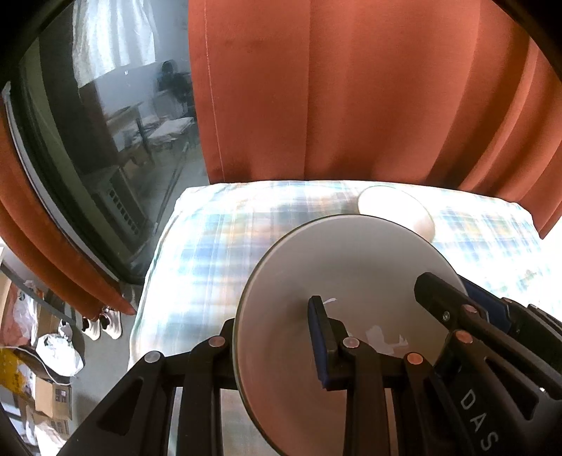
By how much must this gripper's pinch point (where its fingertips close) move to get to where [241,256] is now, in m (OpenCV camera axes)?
(-0.059, -0.019, 0.173)

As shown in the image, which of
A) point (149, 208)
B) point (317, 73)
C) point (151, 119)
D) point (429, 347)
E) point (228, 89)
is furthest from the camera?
point (151, 119)

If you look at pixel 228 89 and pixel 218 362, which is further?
pixel 228 89

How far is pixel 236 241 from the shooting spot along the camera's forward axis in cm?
32.0

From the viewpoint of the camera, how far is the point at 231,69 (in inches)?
9.44

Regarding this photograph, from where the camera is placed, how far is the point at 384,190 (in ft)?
0.996

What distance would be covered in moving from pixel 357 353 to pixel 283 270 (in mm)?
46

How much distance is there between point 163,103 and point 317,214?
6.604 feet

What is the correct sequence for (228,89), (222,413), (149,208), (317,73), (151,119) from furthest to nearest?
(151,119) → (149,208) → (228,89) → (317,73) → (222,413)

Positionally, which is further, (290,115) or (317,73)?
(290,115)

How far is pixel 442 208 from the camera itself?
1.248 feet

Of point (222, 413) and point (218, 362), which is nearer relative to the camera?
point (218, 362)

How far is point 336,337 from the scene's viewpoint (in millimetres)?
81

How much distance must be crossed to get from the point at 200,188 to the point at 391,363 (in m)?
0.414

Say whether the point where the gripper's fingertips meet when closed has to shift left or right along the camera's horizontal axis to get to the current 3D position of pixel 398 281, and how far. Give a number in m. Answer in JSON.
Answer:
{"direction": "right", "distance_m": 0.070}

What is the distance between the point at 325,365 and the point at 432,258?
86 mm

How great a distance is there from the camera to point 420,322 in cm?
10.8

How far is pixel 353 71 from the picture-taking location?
0.239 metres

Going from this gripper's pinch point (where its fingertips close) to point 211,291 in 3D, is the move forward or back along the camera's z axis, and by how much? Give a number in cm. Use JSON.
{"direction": "forward", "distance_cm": 13.8}

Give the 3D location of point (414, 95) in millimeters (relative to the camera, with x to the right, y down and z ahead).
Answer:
(233, -264, 260)

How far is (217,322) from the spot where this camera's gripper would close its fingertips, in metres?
0.151

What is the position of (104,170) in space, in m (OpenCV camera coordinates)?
(-1.012, -0.423, 0.862)

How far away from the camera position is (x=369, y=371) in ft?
0.191

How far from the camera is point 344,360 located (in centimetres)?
7.0

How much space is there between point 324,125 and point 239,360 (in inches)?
14.54

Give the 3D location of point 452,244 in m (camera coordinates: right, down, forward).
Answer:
(0.326, -0.001, 0.322)

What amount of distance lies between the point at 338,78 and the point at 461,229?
0.384 meters
